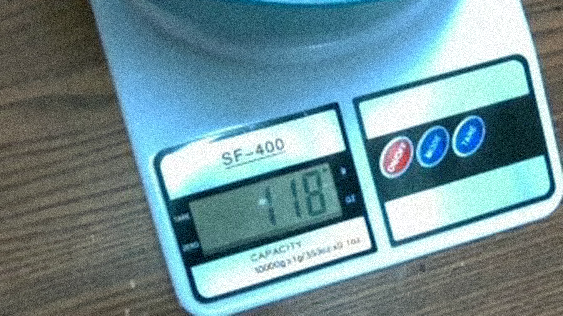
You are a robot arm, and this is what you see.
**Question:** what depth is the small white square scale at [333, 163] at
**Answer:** 19.6 cm

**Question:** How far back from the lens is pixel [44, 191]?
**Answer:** 20.5 cm

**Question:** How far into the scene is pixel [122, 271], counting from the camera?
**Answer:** 20.3 cm

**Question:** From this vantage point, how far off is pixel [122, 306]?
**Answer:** 20.1 cm

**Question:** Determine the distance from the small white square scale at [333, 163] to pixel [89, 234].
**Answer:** 9.6 cm

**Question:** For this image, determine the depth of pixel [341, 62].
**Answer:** 19.9 cm

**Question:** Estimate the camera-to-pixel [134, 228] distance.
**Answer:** 20.6 cm

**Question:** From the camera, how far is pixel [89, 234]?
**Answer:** 20.4 cm

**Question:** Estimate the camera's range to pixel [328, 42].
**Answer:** 18.4 cm

